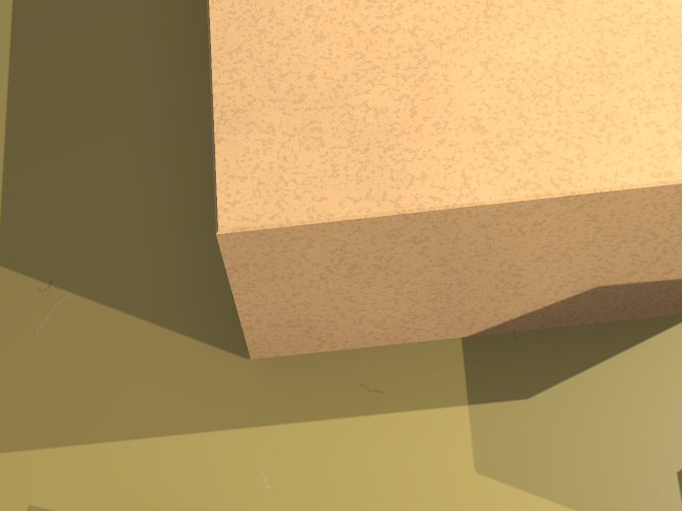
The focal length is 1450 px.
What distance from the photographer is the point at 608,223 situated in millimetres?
416

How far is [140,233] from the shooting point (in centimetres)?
49.9

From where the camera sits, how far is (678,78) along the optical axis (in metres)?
0.42

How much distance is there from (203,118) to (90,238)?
0.205ft

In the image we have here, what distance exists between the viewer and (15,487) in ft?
1.48

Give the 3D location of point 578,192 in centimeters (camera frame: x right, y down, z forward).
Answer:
(6.6, -1.8, 40.3)

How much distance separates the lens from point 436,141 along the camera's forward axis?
1.362 feet

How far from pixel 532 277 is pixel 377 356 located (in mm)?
60

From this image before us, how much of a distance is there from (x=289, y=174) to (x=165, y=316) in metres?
0.09

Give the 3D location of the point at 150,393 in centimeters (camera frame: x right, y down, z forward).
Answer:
(-6.1, 4.5, 46.6)

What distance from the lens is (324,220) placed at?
1.326 ft

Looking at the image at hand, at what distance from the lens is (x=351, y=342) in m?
0.46

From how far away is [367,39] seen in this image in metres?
0.44

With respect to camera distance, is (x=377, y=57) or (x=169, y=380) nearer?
(x=377, y=57)

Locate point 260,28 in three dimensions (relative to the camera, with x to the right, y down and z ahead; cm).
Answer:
(-2.5, -7.0, 44.3)

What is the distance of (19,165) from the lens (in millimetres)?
519

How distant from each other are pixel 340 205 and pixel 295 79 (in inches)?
1.89

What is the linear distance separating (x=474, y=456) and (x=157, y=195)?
5.82 inches

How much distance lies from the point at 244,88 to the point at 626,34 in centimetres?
11.5
